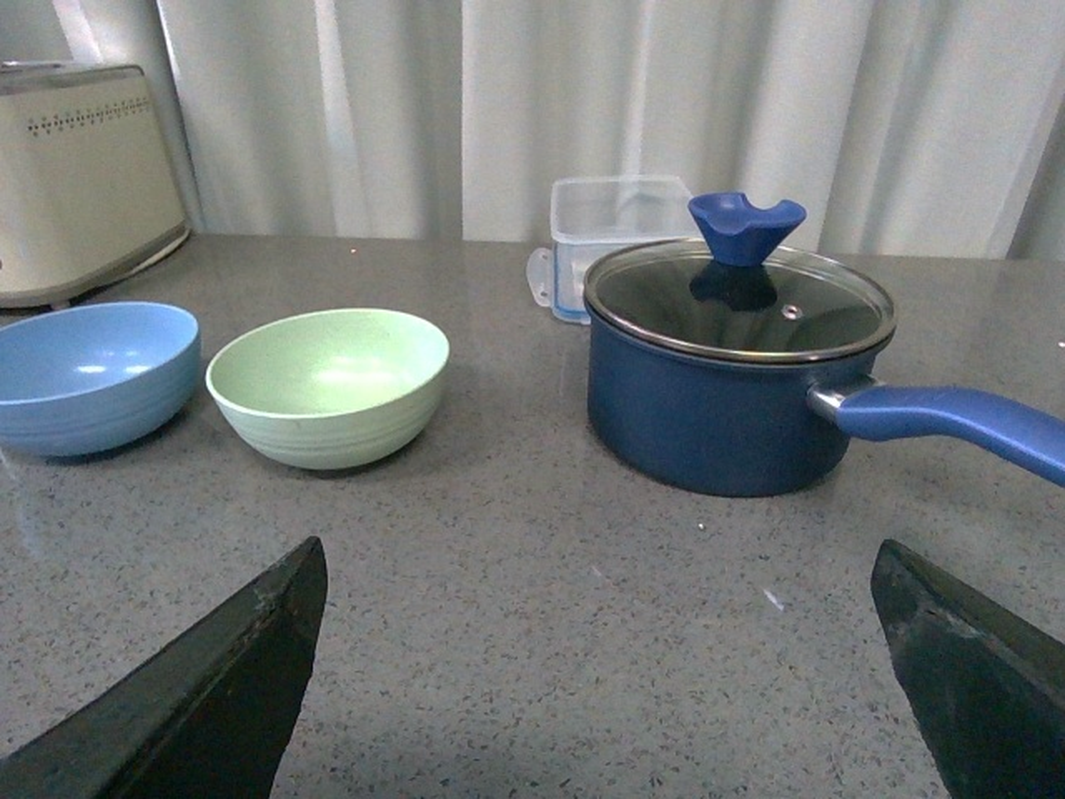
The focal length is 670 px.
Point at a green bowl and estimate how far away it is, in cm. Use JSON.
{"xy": [326, 390], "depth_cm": 42.5}
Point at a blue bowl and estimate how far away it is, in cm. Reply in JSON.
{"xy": [72, 373], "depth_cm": 42.6}
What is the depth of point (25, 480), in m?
0.365
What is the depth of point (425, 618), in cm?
28.1
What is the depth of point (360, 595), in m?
0.292
